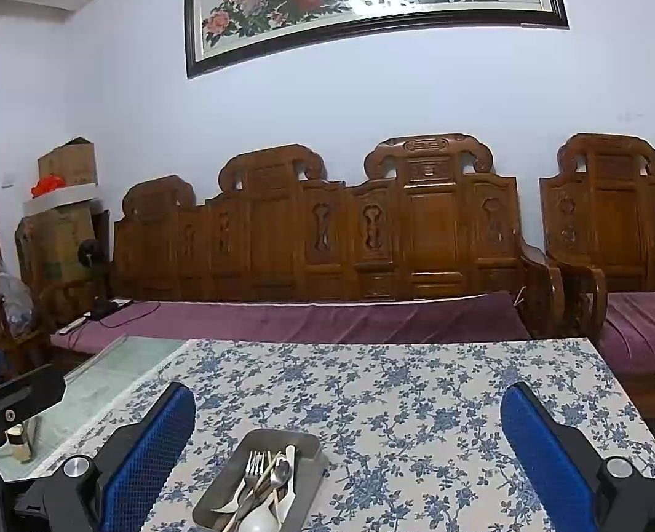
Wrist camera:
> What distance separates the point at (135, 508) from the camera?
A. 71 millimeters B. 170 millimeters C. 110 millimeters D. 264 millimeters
A. 71 millimeters
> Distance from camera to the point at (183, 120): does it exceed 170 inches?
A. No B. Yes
A. No
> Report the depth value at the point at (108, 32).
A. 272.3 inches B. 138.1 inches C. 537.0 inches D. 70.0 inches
D. 70.0 inches
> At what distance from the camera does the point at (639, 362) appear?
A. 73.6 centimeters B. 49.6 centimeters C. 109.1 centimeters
A. 73.6 centimeters
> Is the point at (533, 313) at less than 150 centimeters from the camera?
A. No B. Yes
B. Yes
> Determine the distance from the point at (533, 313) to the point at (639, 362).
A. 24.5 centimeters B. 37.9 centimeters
B. 37.9 centimeters
